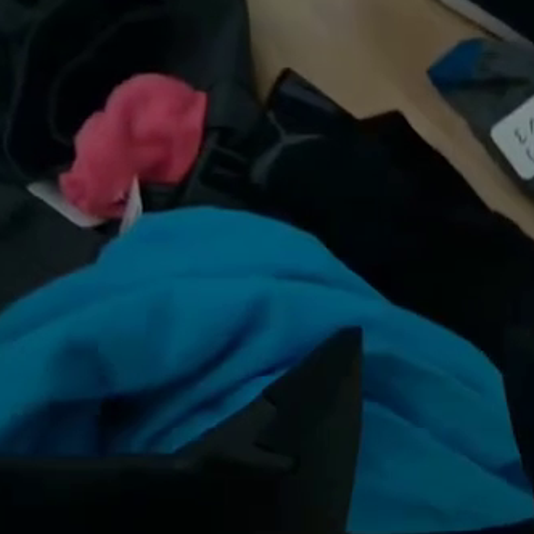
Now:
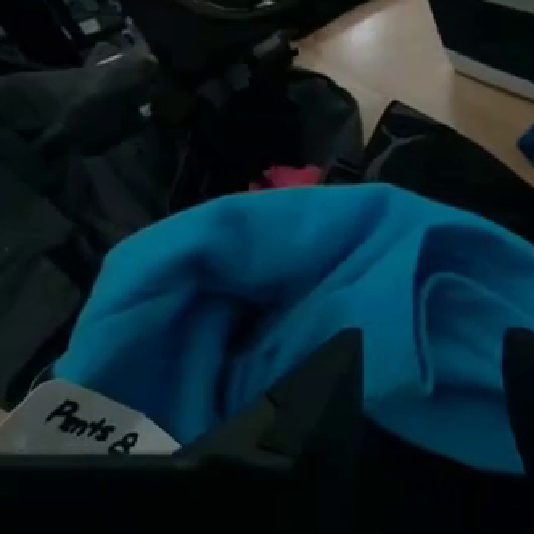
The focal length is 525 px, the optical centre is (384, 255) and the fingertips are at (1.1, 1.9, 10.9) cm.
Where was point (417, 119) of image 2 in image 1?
[314, 107]
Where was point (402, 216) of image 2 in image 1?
[293, 316]
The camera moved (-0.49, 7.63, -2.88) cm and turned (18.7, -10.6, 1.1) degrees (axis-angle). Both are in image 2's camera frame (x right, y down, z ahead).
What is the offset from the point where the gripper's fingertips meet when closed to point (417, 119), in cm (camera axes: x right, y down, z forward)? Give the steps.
In image 1: (314, 107)
Lens distortion: small
Corrected for the turn = (314, 107) rotated by (-18.7, 10.6, -1.1) degrees = (412, 283)
Parallax in y = 283 - 119 = 164 px
Pixels from centre = 283 - 255 = 28 px
Depth = (focal length * move down - pixels from centre * move ahead) / parallax = (525 * 7.63 - 28 * (-2.88)) / 164 = (4005.75 - (-80.64)) / 164 = 4086.39 / 164 = 24.9 cm
Right of the camera = (x - centre x) * depth / focal length = (417 - 384) * 24.9 / 525 = 1.6 cm
Down from the camera = (y - centre y) * depth / focal length = (119 - 255) * 24.9 / 525 = -6.5 cm
From the fingertips = (right, down, depth) - fingertips = (1.6, -6.5, 24.9) - (1.1, 1.9, 10.9) = (0.5, -8.4, 14.0) cm
Would closing now pinch that exact spot? no
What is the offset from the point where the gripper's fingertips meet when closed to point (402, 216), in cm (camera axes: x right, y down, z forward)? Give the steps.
In image 1: (293, 316)
Lens distortion: small
Corrected for the turn = (293, 316) rotated by (-18.7, 10.6, -1.1) degrees = (391, 502)
Parallax in y = 502 - 216 = 286 px
Pixels from centre = 502 - 255 = 247 px
Depth = (focal length * move down - pixels from centre * move ahead) / parallax = (525 * 7.63 - 247 * (-2.88)) / 286 = (4005.75 - (-711.36)) / 286 = 4717.11 / 286 = 16.5 cm
Right of the camera = (x - centre x) * depth / focal length = (402 - 384) * 16.5 / 525 = 0.6 cm
Down from the camera = (y - centre y) * depth / focal length = (216 - 255) * 16.5 / 525 = -1.2 cm
From the fingertips = (right, down, depth) - fingertips = (0.6, -1.2, 16.5) - (1.1, 1.9, 10.9) = (-0.5, -3.1, 5.6) cm
Would closing now pinch that exact spot? no
